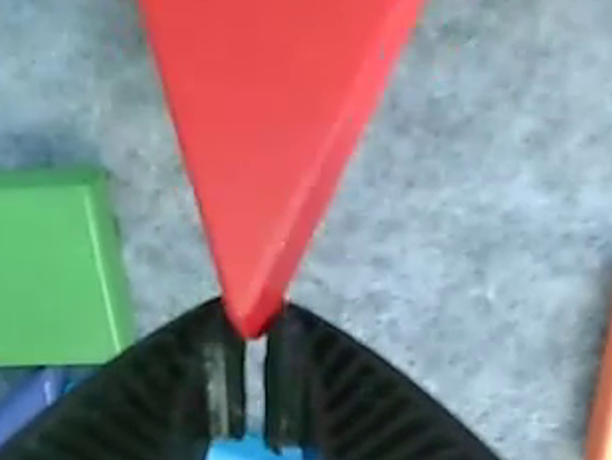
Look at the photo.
How much distance separates the camera from the spot at (492,236)? -> about 6.4 inches
What distance is the spot at (341,199) from the camera at? -> about 6.3 inches
Find the difference in distance from the camera, the spot at (50,314) versus the spot at (228,310). -> about 1.8 inches
How far does the camera sit from the spot at (159,121)? -> about 6.0 inches
Give the depth of the spot at (34,359) relative to the camera. -> about 6.5 inches
What's the camera depth reading for the spot at (535,135)? -> about 6.0 inches
